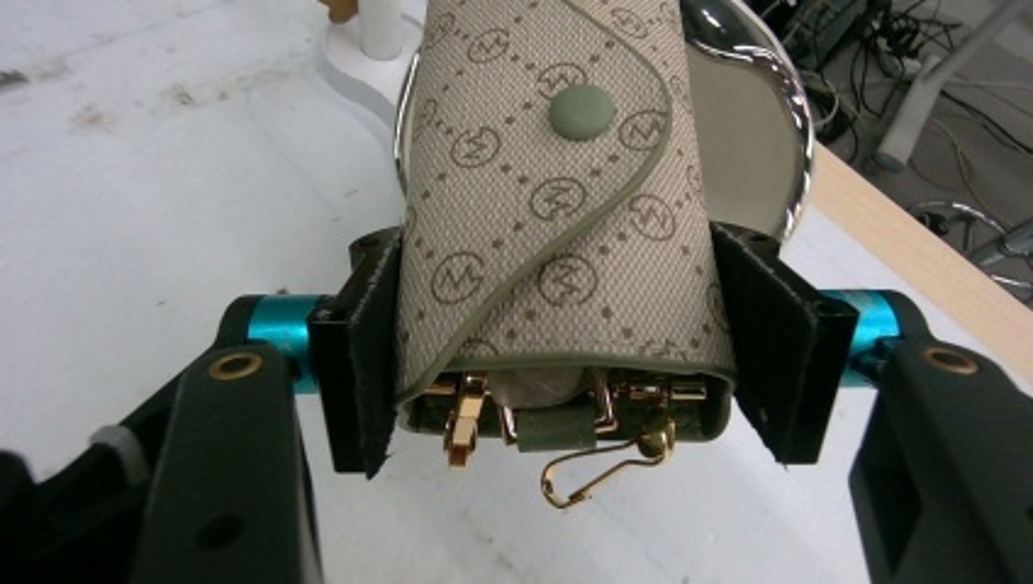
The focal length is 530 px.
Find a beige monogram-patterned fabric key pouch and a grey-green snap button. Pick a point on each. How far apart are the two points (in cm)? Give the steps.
Beige monogram-patterned fabric key pouch: at (561, 293), depth ≈ 8.5 cm
Grey-green snap button: at (583, 110), depth ≈ 9.2 cm
Offset across the image ≈ 3.2 cm
Depth offset = 9.2 - 8.5 = 0.7 cm
Straight-line distance = √(offset across the image² + depth offset²) = √(3.2² + 0.7²) = 3.3 cm
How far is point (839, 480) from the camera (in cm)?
21.5
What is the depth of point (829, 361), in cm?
7.6
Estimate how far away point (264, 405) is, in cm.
6.3
